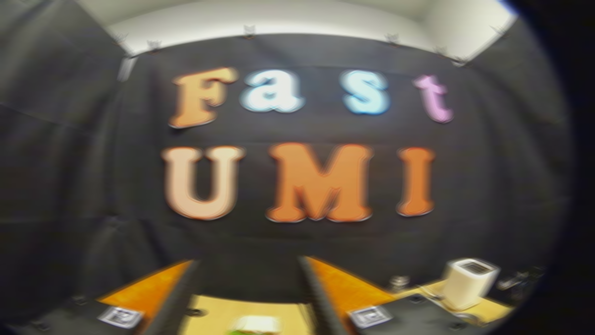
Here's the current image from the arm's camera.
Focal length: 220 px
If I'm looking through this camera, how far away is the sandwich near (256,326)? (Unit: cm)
44.6
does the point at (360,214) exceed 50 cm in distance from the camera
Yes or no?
Yes.
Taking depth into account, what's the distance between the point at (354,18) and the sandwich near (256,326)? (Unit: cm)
234.5
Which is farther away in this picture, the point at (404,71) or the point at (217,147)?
point at (404,71)
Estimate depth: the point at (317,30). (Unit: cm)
100.0
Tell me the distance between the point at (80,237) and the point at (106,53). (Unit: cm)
98.1
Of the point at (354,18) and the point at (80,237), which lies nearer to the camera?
point at (80,237)
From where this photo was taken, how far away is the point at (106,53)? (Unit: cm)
59.6
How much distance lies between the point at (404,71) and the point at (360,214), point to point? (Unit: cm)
75.7
